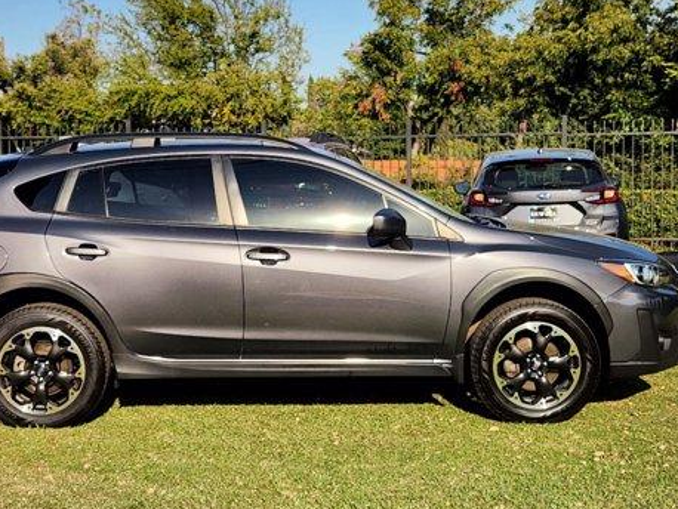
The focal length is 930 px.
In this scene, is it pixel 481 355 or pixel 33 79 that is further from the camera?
pixel 33 79

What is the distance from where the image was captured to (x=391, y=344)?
5.23 meters

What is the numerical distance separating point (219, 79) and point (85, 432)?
2909 centimetres

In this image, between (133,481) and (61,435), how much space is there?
91cm

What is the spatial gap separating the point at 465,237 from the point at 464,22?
36.8m

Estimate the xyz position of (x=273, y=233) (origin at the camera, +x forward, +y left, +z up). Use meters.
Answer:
(5.23, 0.37, 0.12)

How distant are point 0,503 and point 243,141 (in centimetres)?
252

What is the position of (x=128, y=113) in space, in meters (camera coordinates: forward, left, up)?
(29.06, 6.64, 4.45)

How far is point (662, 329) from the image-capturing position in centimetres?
537

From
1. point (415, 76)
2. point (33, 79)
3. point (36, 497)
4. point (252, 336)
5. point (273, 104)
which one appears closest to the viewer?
point (36, 497)

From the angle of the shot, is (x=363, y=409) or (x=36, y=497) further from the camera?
(x=363, y=409)

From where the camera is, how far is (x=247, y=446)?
15.9 ft

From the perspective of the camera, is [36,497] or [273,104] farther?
[273,104]

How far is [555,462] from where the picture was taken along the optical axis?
4579 millimetres

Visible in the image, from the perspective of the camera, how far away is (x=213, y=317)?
17.0 feet

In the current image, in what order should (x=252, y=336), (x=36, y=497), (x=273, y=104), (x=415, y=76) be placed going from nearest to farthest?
(x=36, y=497), (x=252, y=336), (x=273, y=104), (x=415, y=76)

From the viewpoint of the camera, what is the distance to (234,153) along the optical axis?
17.7ft

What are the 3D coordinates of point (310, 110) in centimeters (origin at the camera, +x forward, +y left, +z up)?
(3744, 117, 580)

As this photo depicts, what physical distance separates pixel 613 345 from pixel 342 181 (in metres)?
1.80

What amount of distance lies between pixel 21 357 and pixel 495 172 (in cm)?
600

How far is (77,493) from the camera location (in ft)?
13.7

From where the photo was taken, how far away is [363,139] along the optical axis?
609 inches

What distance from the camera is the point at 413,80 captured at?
121 ft
